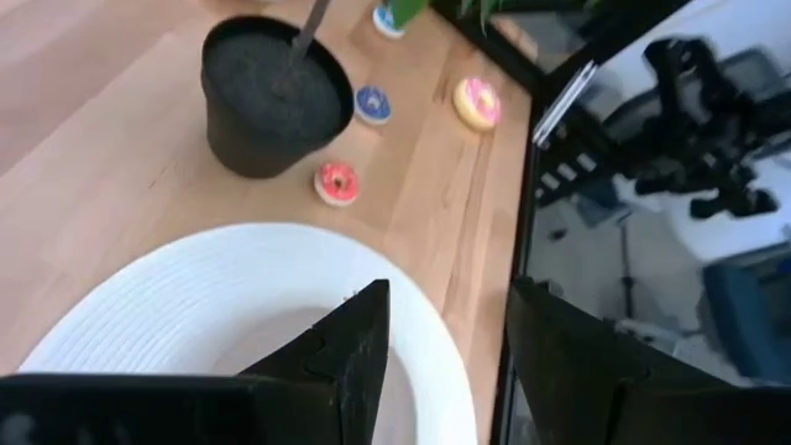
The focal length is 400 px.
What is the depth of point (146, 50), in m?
0.357
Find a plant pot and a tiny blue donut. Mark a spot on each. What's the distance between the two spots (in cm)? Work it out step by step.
Plant pot: pixel (278, 110), depth ≈ 31.1 cm
Tiny blue donut: pixel (372, 100), depth ≈ 47.9 cm
Gap across the image ≈ 8.7 cm
Depth gap = 47.9 - 31.1 = 16.8 cm
Distance = √(gap across the image² + depth gap²) = √(8.7² + 16.8²) = 18.9 cm
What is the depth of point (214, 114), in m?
0.301
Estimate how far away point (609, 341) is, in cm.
6.9
